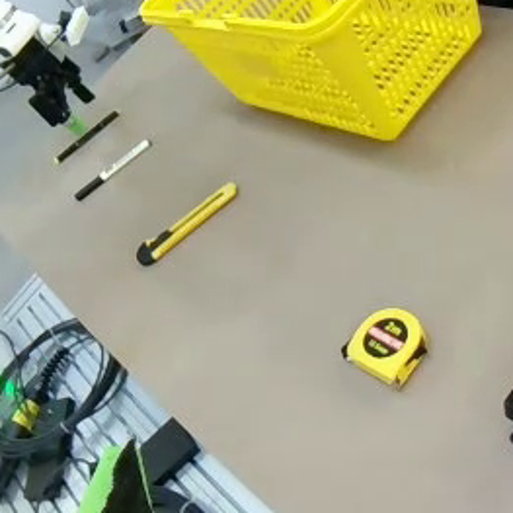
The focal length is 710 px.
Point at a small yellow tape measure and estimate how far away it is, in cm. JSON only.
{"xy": [389, 346], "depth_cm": 56.6}
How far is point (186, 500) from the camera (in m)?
0.75
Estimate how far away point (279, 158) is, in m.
0.82
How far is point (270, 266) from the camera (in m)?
0.72
